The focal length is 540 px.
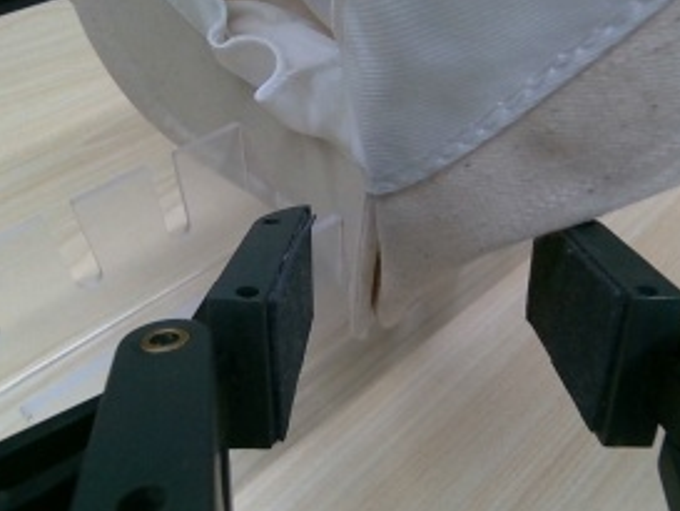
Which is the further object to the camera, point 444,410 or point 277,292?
point 444,410

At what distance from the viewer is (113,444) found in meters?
0.059

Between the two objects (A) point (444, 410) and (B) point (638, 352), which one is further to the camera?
(A) point (444, 410)

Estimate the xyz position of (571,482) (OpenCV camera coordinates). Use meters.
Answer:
(0.086, 0.084, 0.193)

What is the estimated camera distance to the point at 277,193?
0.723 feet

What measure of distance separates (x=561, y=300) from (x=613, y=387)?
0.78 inches

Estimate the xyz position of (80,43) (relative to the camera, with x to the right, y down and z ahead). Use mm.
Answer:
(-174, -143, 379)

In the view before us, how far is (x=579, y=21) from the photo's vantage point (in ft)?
0.278

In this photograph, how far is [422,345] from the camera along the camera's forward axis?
0.230 meters

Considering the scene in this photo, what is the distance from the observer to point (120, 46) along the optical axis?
0.640ft

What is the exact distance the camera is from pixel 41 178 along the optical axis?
0.300 m

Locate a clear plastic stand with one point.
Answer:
[48,262]

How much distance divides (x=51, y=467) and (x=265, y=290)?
3.5 centimetres

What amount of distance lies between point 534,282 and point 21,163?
293mm

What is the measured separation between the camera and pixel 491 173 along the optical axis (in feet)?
0.341

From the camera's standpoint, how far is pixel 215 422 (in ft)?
0.206

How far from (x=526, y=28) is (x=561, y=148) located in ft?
0.076

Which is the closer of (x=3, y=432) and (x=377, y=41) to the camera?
(x=377, y=41)
